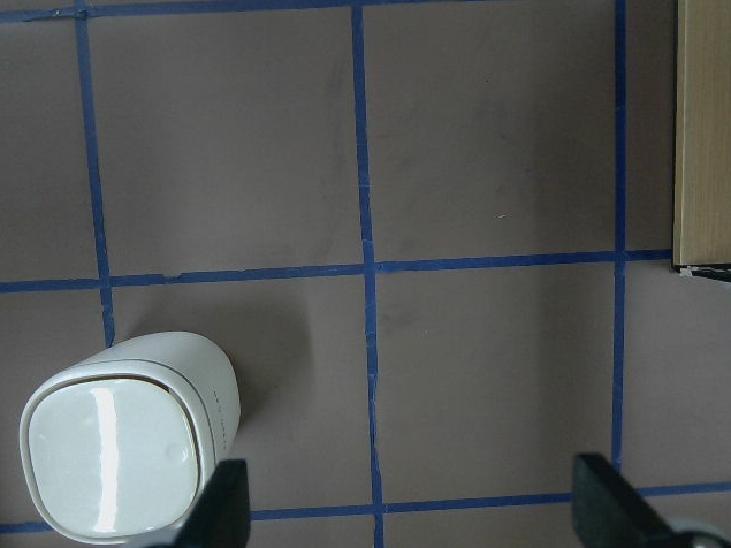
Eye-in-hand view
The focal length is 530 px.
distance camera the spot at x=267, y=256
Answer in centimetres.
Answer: 48.8 cm
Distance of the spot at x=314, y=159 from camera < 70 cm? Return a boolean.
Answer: true
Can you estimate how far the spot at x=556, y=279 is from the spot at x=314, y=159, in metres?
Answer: 0.248 m
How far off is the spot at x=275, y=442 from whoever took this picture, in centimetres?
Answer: 51.1 cm
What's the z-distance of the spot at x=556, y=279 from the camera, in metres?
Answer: 0.493 m
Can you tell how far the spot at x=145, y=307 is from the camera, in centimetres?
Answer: 49.3 cm
